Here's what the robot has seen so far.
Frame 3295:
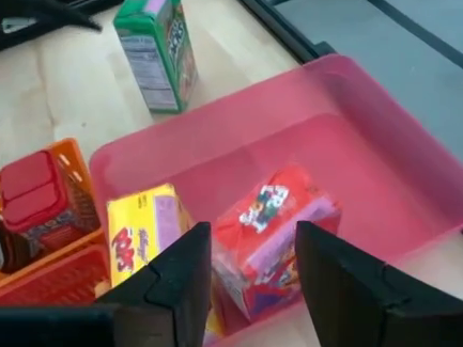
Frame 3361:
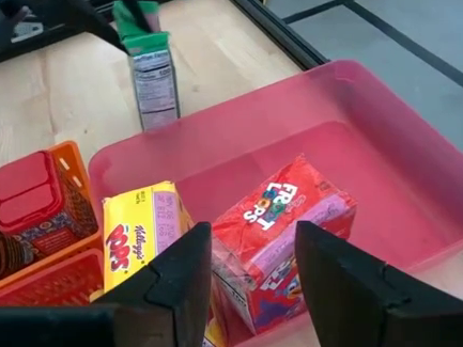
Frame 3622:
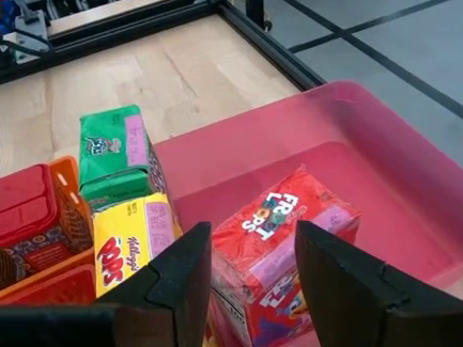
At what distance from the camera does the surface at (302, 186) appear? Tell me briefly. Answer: Close to 6.8 in.
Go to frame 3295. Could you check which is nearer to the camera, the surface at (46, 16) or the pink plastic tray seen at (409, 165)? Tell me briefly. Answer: Closer: the surface at (46, 16)
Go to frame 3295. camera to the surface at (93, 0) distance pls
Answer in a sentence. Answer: I'd estimate 20.5 in.
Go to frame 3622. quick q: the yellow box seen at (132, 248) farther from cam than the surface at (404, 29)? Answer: No.
